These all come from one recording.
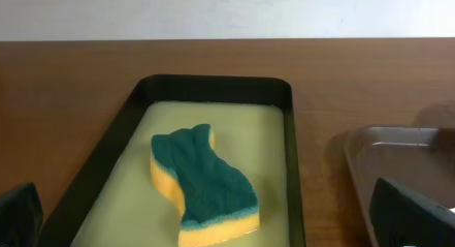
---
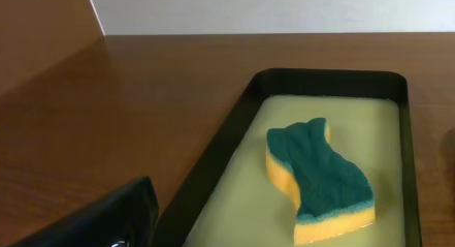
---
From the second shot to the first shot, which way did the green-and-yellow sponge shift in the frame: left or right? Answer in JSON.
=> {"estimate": "left"}
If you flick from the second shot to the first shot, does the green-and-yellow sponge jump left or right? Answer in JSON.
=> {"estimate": "left"}
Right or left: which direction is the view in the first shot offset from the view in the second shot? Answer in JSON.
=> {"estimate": "right"}
